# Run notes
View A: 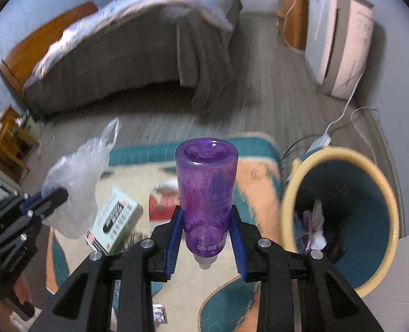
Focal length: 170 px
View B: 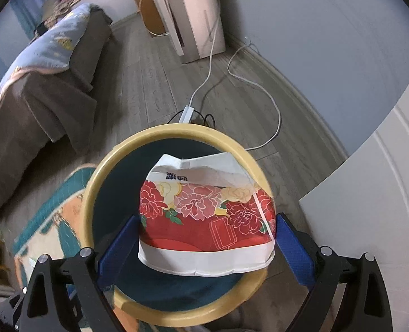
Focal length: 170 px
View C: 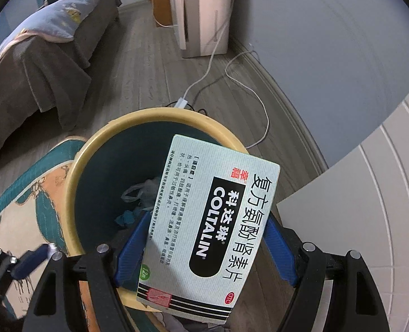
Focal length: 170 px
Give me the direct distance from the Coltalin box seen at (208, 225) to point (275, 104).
60.0 centimetres
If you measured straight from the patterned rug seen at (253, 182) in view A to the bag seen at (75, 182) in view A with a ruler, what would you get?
24.7 centimetres
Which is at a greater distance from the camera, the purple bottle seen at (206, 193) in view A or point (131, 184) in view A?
point (131, 184) in view A
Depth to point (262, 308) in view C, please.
31.9 centimetres
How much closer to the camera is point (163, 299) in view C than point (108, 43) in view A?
45.4 centimetres
